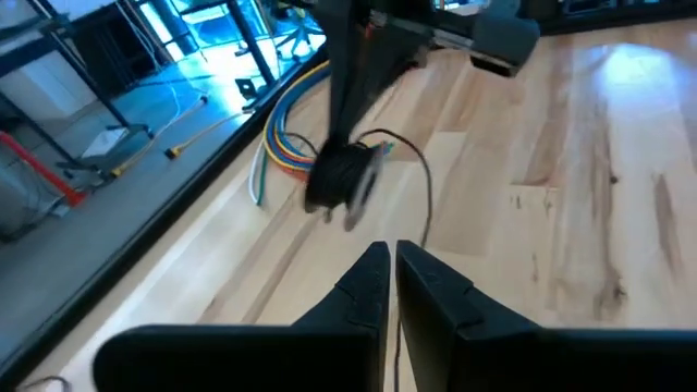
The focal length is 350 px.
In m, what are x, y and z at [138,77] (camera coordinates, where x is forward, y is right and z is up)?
(4.123, -2.510, 1.434)

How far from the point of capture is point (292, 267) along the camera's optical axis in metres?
0.322

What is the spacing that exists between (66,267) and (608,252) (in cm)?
257.6

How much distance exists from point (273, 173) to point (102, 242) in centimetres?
218.7

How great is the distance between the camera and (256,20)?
11.130 ft

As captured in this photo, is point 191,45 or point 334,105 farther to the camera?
point 191,45

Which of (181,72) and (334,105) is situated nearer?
(334,105)

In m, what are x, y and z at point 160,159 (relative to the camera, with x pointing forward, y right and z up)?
(2.748, -1.496, 0.312)

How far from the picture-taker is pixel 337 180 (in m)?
0.233

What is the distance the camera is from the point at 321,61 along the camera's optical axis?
659 mm

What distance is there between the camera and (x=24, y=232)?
2542 mm

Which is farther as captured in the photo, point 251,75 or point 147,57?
point 147,57

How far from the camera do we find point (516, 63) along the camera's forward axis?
19.1 centimetres

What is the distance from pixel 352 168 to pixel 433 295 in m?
0.173

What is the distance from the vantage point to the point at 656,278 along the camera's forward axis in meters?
0.218

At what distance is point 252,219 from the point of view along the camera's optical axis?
39.4cm

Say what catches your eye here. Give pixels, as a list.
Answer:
- strand (430, 197)

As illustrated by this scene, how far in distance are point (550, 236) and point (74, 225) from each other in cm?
293.8
